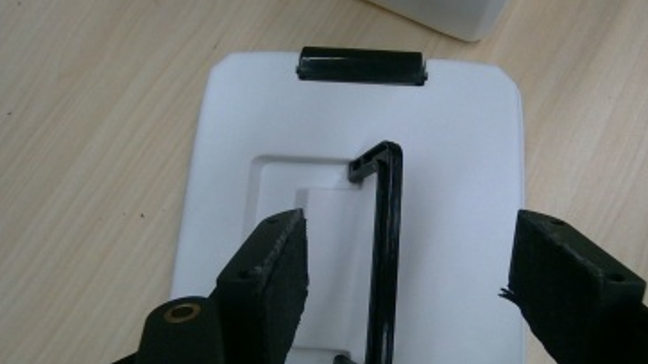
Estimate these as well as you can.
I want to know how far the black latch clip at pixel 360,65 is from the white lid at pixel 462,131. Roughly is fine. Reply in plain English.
Just about 65 millimetres.
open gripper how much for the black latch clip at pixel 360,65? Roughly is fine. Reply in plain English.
18 millimetres or so.
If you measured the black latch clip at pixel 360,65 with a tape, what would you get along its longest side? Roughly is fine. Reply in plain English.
Best guess, 67 millimetres.
